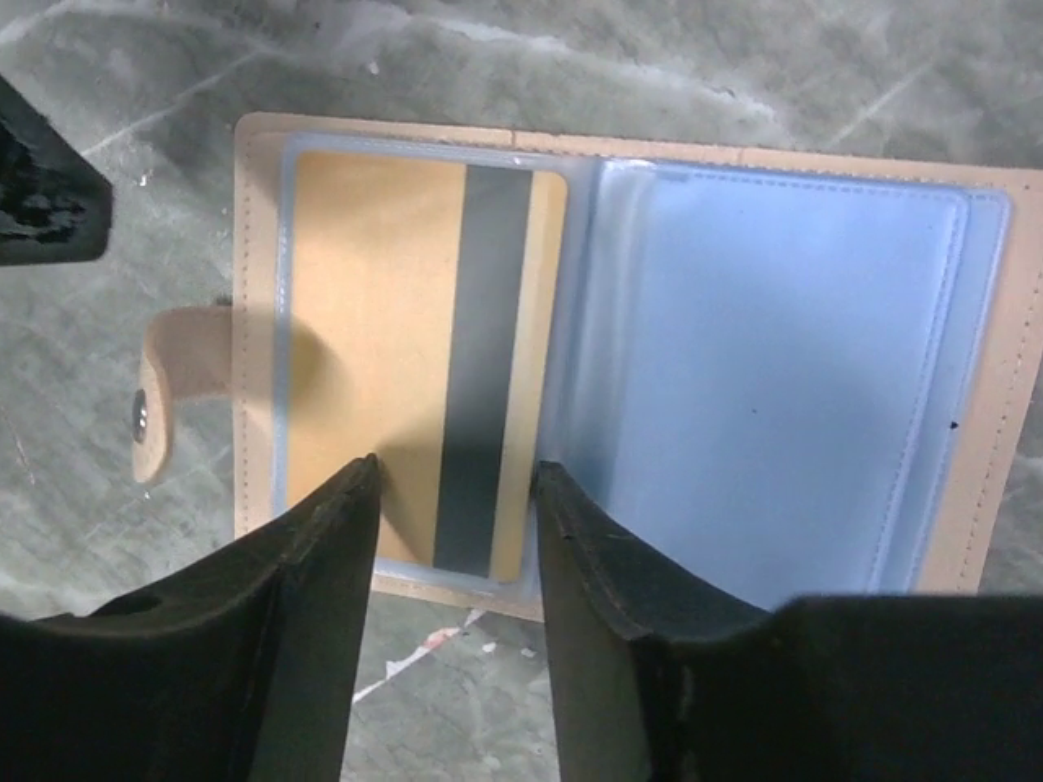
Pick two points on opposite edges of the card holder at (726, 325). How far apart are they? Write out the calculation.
Physical span ≈ 16.5 cm
Opposite edges: (230, 352), (1021, 411)
Apparent span = √((1021 - 230)² + (411 - 352)²) = 793 px
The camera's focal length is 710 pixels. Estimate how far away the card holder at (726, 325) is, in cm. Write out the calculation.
Depth = focal length · physical span / apparent span = 710 · 16.5 / 793 = 14.8 cm
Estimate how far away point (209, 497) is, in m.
0.173
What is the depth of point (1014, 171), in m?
0.127
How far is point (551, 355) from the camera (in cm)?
14.5
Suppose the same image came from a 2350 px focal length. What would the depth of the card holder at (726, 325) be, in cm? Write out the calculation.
Depth = focal length · physical span / apparent span = 2350 · 16.5 / 793 = 48.9 cm
